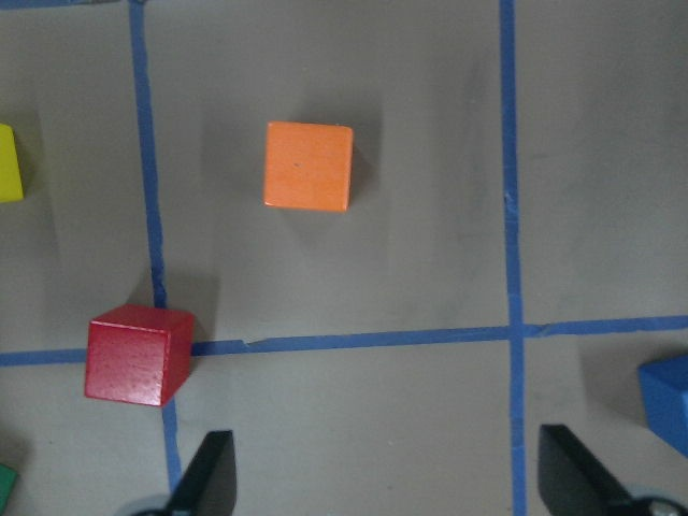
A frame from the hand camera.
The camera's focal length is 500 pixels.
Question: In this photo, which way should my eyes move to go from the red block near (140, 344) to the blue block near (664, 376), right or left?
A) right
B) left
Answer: A)

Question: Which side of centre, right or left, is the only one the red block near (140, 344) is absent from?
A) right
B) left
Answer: A)

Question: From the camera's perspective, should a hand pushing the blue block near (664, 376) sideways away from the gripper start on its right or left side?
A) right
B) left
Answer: B)

